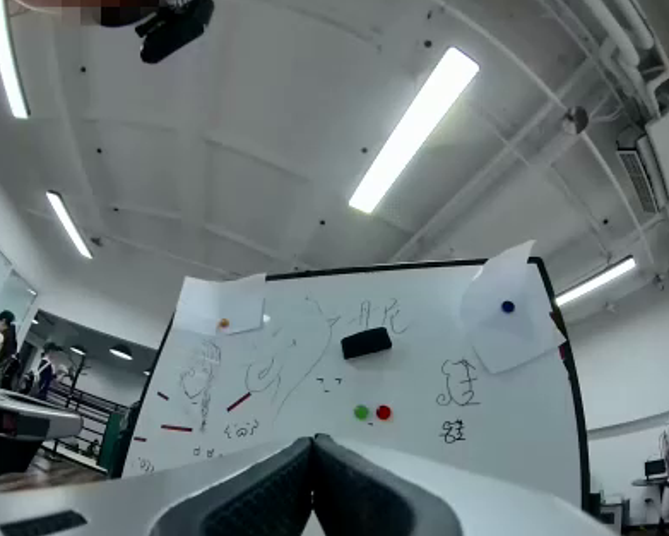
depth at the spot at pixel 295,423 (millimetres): 507
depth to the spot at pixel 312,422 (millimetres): 502
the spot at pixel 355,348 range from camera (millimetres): 564
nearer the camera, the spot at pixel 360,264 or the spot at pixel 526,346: spot at pixel 526,346
